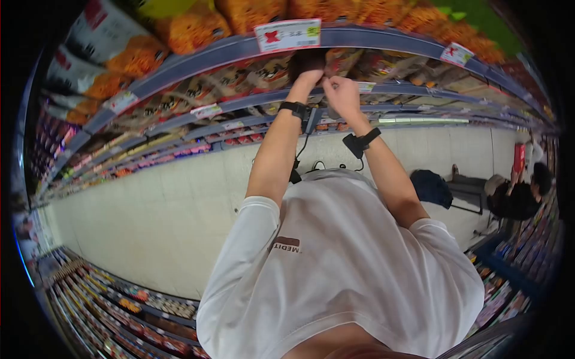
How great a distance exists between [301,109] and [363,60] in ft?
0.789

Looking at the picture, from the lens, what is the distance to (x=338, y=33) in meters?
0.229

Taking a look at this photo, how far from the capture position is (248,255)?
242 millimetres

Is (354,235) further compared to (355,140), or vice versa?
(355,140)

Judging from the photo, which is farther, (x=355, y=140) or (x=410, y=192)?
(x=355, y=140)

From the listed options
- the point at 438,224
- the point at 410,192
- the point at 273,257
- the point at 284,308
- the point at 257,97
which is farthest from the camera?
the point at 257,97

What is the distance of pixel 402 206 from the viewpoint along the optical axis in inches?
14.15

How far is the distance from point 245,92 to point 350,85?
302mm

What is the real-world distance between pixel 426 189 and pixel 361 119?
1.276 metres

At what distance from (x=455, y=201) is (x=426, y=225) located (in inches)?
48.03

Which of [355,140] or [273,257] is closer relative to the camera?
[273,257]

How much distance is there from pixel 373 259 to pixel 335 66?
1.357ft

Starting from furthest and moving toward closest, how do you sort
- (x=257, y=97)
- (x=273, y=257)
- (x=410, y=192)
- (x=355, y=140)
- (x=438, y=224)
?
(x=257, y=97), (x=355, y=140), (x=410, y=192), (x=438, y=224), (x=273, y=257)

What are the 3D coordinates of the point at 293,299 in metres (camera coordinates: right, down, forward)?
(0.004, 0.146, 0.187)

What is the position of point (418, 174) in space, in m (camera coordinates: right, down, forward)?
(1.129, -0.029, 1.351)

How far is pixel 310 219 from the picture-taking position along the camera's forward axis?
333 millimetres

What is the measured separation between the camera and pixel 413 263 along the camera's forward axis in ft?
0.626

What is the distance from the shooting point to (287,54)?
331 mm

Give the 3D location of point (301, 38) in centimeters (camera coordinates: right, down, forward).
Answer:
(1.6, -22.8, 23.5)

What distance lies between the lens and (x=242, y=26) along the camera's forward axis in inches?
7.71

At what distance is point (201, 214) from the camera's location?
5.345 feet

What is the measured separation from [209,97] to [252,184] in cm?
30.6

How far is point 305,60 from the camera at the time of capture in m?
0.402
